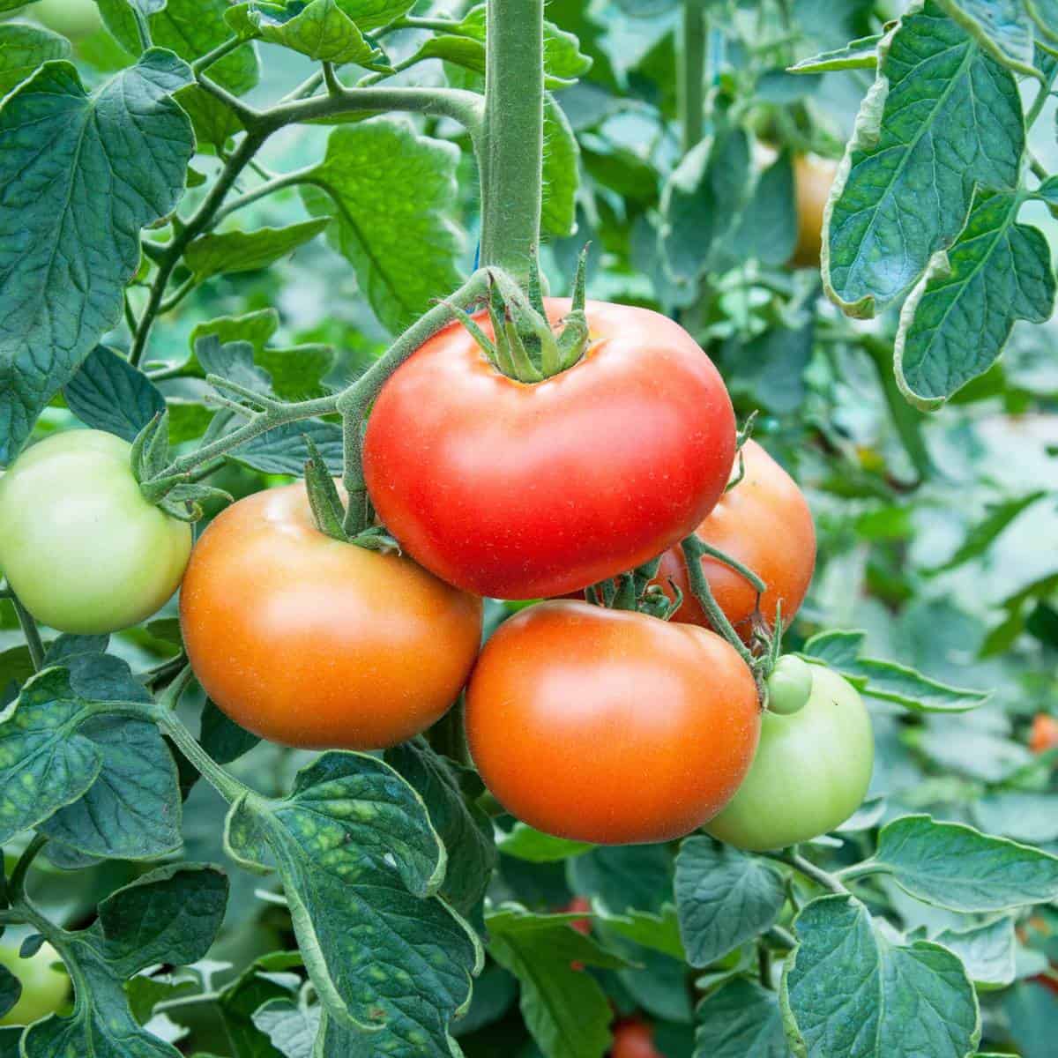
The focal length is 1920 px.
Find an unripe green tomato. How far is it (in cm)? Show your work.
Pixel: (802, 771)
Edge pixels: (745, 847), (857, 693)
Span in the image = sqrt((857 - 745)^2 + (847 - 693)^2) = 190 px
Real span: about 4.7 cm
Depth = focal length * real span / span in the image = 1920 * 4.7 / 190 = 47.5 cm
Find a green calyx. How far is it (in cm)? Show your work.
Pixel: (530, 327)
Edge pixels: (451, 316), (588, 334)
Span in the image = sqrt((588 - 451)^2 + (334 - 316)^2) = 138 px
Real span: about 3.0 cm
Depth = focal length * real span / span in the image = 1920 * 3.0 / 138 = 41.7 cm
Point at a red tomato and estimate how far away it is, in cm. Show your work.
Pixel: (548, 457)
Edge pixels: (370, 492), (732, 419)
Span in the image = sqrt((732 - 370)^2 + (492 - 419)^2) = 369 px
Real span: about 7.9 cm
Depth = focal length * real span / span in the image = 1920 * 7.9 / 369 = 41.1 cm
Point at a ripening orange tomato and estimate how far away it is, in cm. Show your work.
Pixel: (319, 630)
Edge pixels: (189, 569), (457, 692)
Span in the image = sqrt((457 - 189)^2 + (692 - 569)^2) = 295 px
Real span: about 6.8 cm
Depth = focal length * real span / span in the image = 1920 * 6.8 / 295 = 44.3 cm
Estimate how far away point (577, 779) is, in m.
0.43
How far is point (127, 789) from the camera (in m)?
0.45
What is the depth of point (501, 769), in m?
0.45
